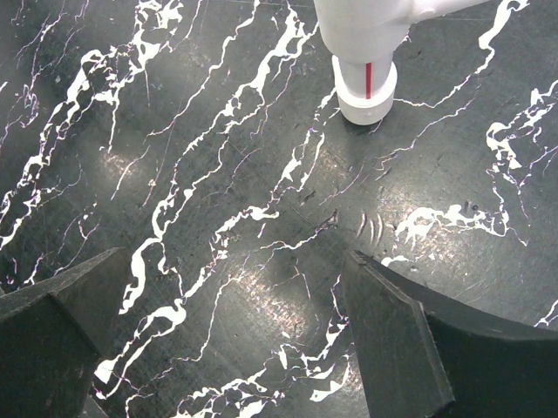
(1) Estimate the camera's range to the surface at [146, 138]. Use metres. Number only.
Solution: 0.293
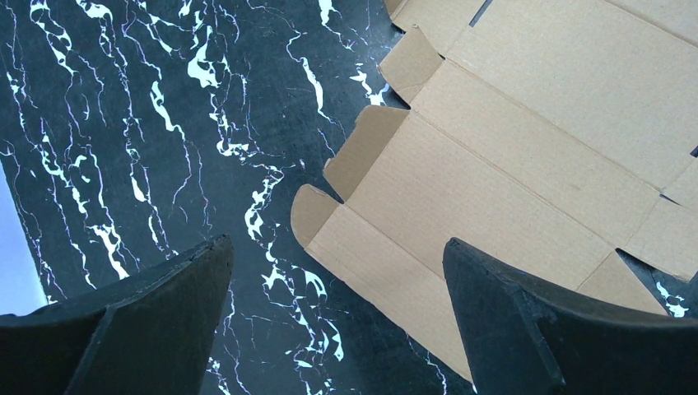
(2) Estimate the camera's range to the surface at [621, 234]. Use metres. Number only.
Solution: 0.245
